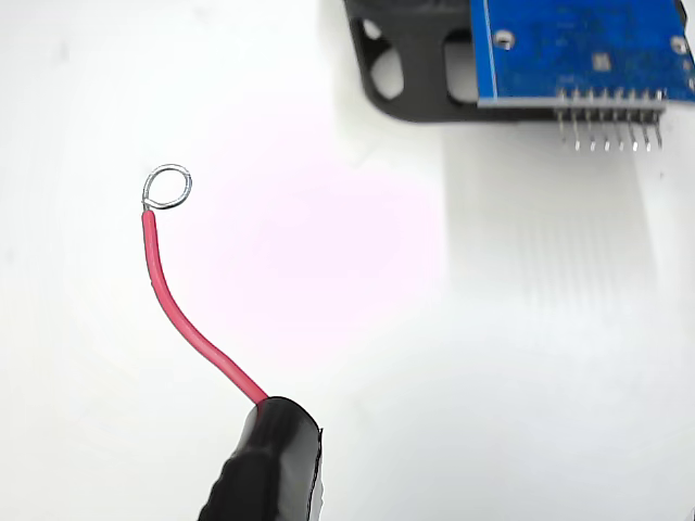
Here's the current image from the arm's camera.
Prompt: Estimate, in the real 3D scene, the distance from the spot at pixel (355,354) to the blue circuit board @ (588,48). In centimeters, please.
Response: About 15 cm apart.

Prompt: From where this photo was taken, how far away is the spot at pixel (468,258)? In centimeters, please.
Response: 31 cm from the camera.

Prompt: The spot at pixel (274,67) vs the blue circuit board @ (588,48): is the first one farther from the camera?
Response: Yes.

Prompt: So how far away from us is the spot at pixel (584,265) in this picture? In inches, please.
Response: About 12 in from the camera.

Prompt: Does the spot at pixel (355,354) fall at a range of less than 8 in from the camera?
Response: No.

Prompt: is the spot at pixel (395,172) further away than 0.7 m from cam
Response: No.

